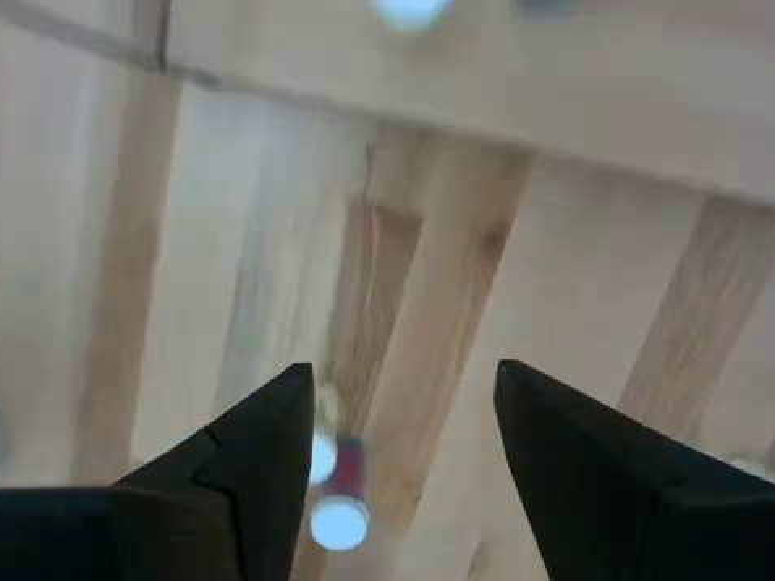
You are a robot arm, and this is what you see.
**Looking at the picture, what's the actual width of the white cap near 338,513? I need it in centimetres.**
2.7

**What depth does the camera see the white cap near 338,513 at? I need it in centimetres.**
24.4

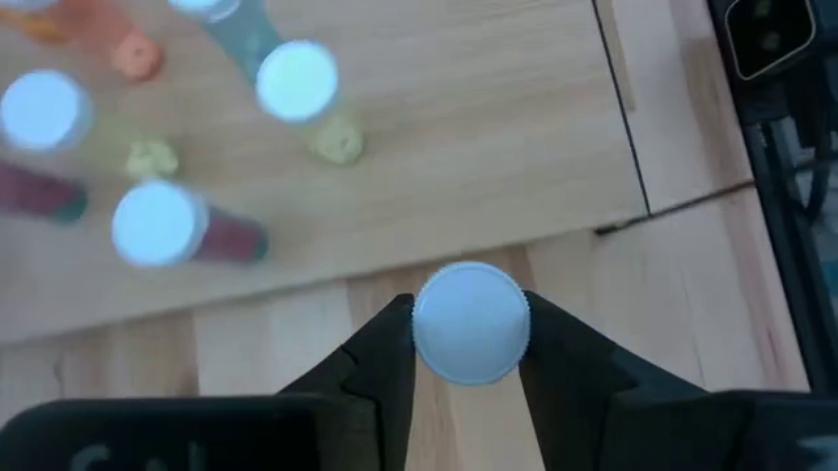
**Looking at the picture, what's the actual width of the white bottle cap near 473,306? I need it in centimetres.**
2.5

**What depth does the camera see the small round bottle near 297,85 at? I need it in centimetres.**
13.3

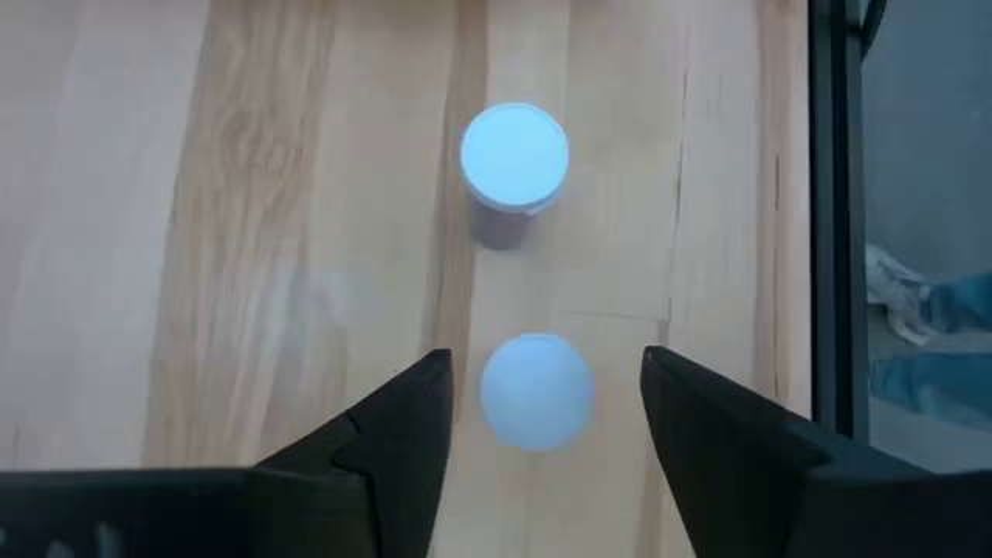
**Looking at the picture, what's the actual width of the pale round cap near 538,386? I need it in centimetres.**
2.5

**What depth does the camera see the white bottle cap near 515,141 at? I need it in centimetres.**
12.0

